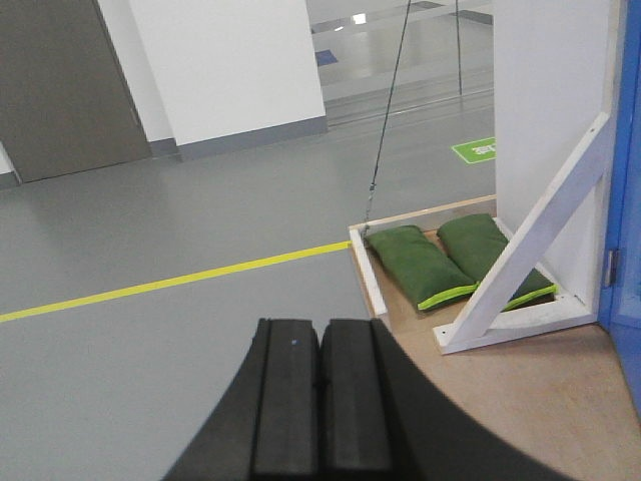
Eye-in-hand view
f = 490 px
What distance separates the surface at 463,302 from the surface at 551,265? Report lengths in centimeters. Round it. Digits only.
27
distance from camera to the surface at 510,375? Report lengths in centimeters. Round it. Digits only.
120
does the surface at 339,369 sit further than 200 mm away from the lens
No.
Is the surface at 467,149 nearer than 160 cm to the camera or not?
No.
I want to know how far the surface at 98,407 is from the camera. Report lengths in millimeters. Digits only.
1391
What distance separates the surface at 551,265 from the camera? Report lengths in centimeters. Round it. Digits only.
144
